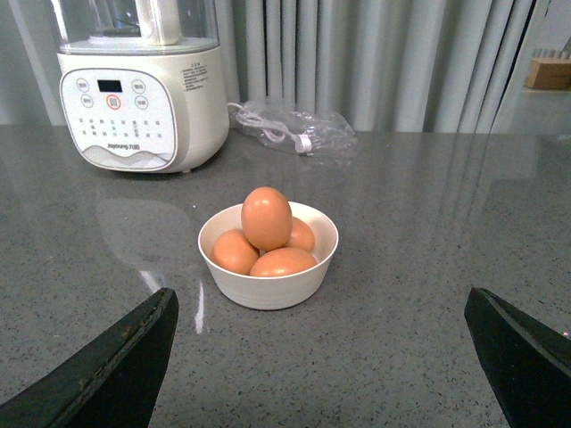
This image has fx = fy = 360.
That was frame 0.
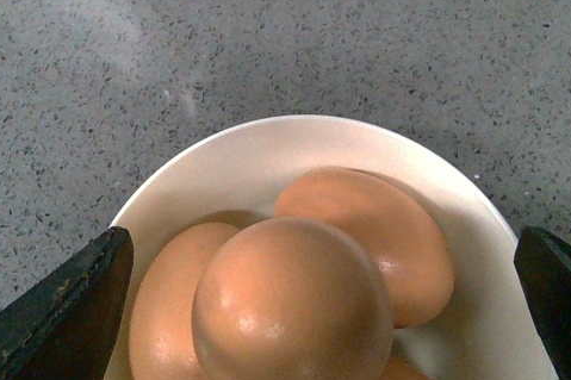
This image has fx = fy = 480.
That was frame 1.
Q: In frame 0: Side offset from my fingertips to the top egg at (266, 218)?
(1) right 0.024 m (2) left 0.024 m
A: (2) left 0.024 m
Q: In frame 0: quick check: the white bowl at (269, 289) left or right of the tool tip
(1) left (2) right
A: (1) left
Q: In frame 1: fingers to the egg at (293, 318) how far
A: 0.023 m
